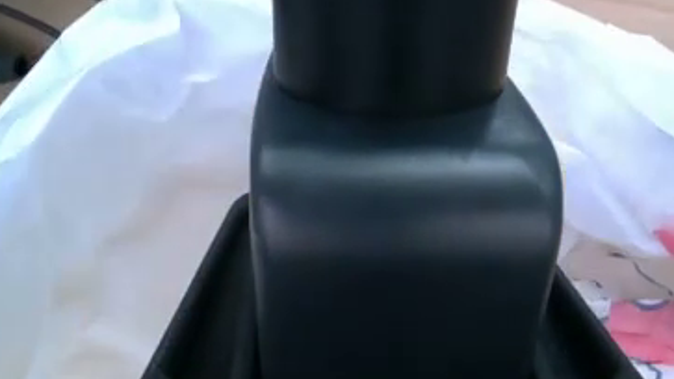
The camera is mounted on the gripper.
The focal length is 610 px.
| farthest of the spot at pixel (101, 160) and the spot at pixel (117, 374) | The spot at pixel (117, 374) |
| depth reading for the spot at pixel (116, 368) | 156 mm |
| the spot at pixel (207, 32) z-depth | 158 mm |
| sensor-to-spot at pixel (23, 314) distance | 116 mm |
